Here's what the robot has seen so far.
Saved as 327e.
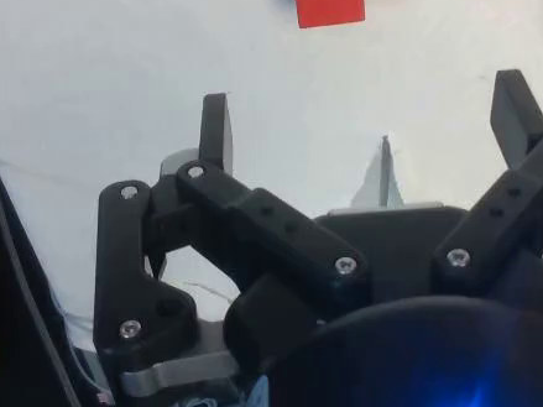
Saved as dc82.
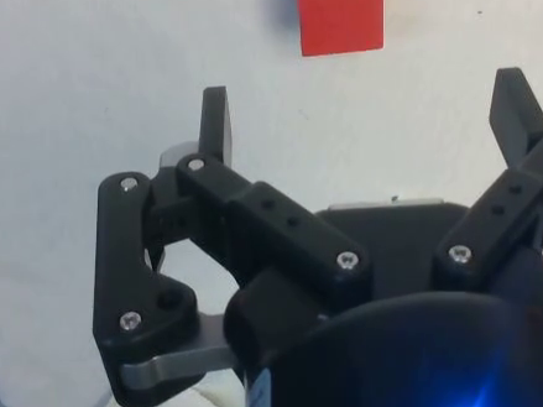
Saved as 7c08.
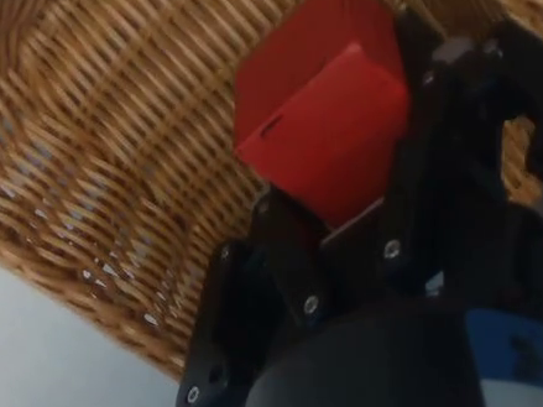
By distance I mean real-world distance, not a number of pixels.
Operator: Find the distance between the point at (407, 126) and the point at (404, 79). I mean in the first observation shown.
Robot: 5.5 cm.
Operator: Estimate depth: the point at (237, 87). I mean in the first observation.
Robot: 66.5 cm.
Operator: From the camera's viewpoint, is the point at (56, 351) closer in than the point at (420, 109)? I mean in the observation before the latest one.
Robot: No.
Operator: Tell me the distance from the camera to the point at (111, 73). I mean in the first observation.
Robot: 65.9 cm.
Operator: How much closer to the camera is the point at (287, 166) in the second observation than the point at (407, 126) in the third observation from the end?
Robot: 11.7 cm.
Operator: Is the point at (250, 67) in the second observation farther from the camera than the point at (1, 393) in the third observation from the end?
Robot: No.
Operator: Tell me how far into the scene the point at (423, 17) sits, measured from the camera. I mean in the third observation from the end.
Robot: 60.8 cm.
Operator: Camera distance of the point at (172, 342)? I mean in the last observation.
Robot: 28.4 cm.
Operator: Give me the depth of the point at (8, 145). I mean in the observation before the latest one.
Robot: 56.7 cm.
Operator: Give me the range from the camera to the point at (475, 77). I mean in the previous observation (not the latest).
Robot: 52.4 cm.
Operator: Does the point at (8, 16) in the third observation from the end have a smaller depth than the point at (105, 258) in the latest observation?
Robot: No.
